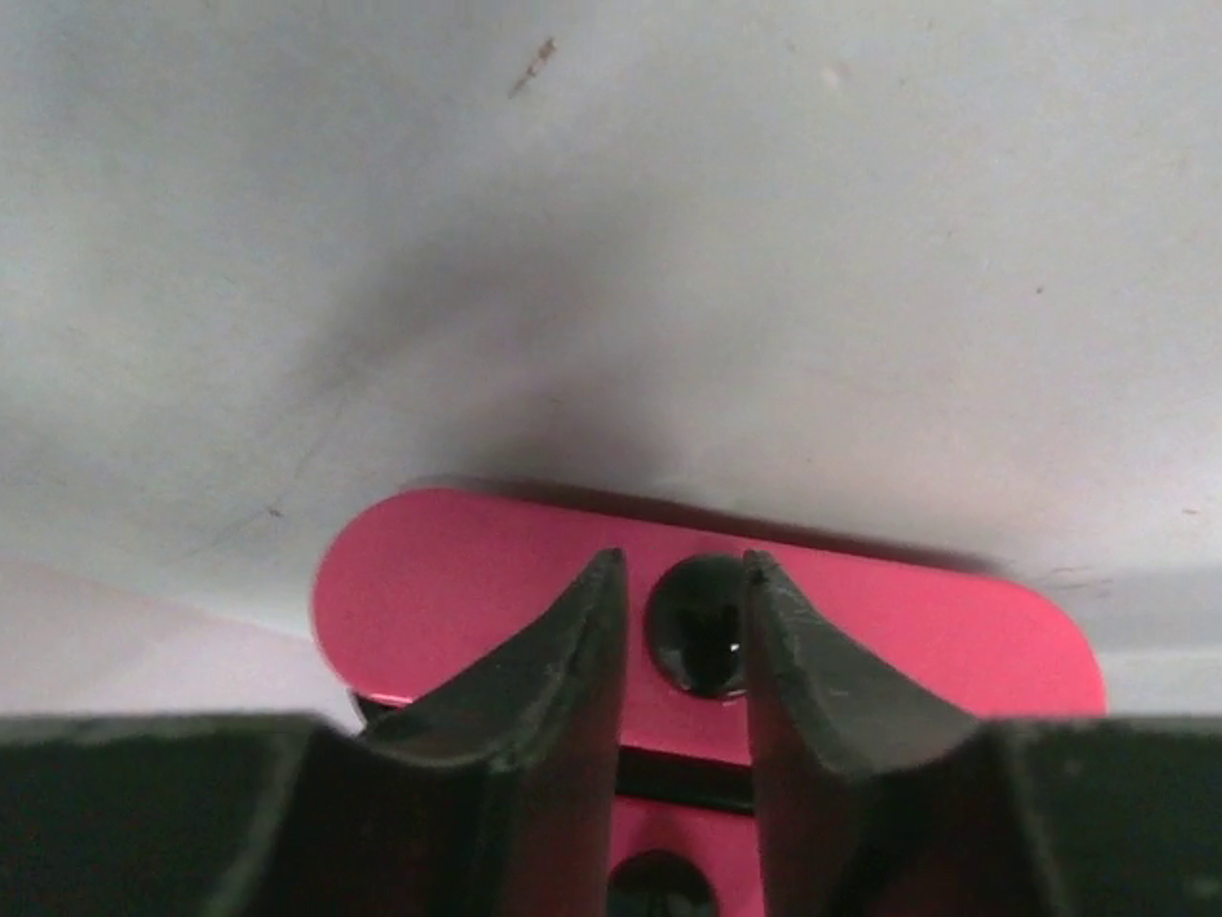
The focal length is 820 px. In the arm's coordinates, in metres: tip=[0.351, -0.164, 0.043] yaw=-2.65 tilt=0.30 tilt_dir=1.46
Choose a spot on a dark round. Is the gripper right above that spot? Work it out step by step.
Dark round: pixel (695, 640)
Spot straight below the gripper: (709, 417)
Error right in the image ≈ 0.004 m
Error up in the image ≈ -0.022 m
Image right, in the arm's axes = (cos(yaw), sin(yaw)) = (cos(-2.65), sin(-2.65)) = (-0.882, -0.472)
Image up, in the arm's axes = (-sin(yaw), cos(yaw)) = (0.472, -0.882)
Move = error right × image right + error up × image up = 0.004 × (-0.882, -0.472) + (-0.022) × (0.472, -0.882) = (-0.014, 0.018) m
Target = tip + move = (0.351, -0.164) + (-0.014, 0.018) = (0.337, -0.146) m
Distance to move = √((-0.014)² + 0.018²) = 0.023 m
Lined up (within 0.02 m)? 0.023 ≥ 0.02, so no
